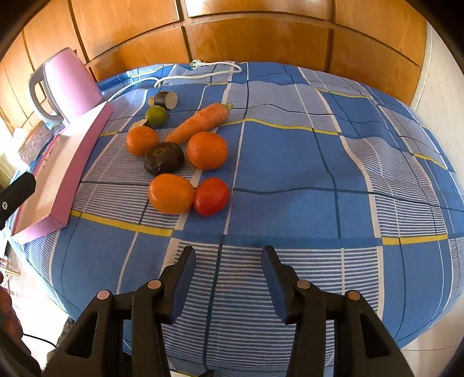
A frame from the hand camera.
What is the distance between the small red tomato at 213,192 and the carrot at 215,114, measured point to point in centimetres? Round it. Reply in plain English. Around 12cm, point to point.
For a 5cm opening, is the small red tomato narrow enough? Yes
